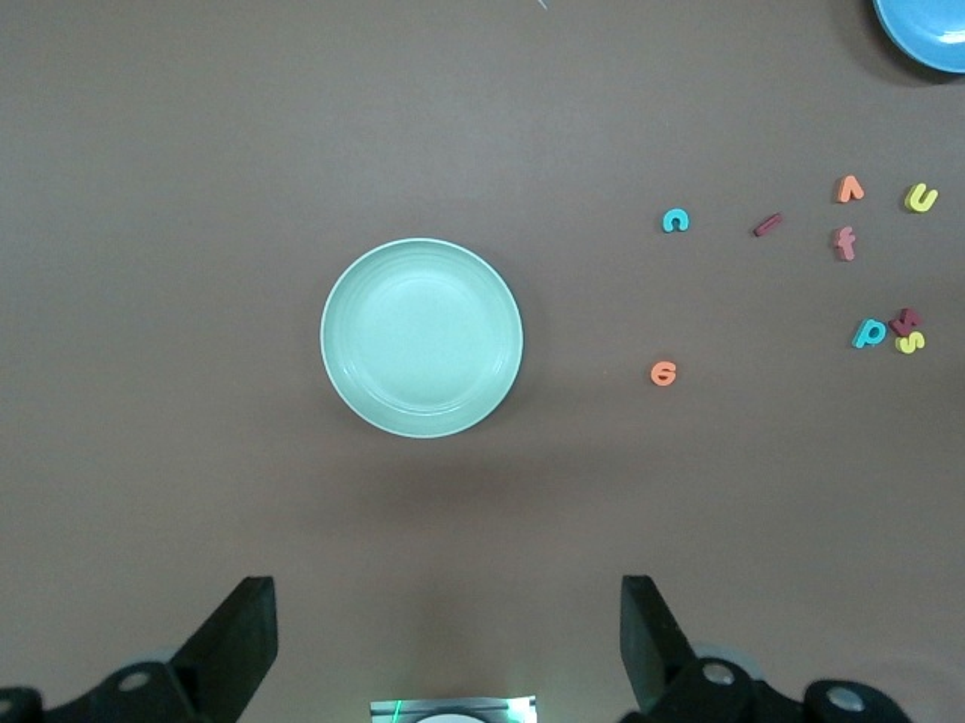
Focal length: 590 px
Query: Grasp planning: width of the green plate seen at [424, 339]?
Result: 19.9 cm
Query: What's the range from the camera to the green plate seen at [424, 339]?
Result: 58.9 cm from the camera.
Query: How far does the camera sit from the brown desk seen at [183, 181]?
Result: Roughly 56.0 cm from the viewpoint.
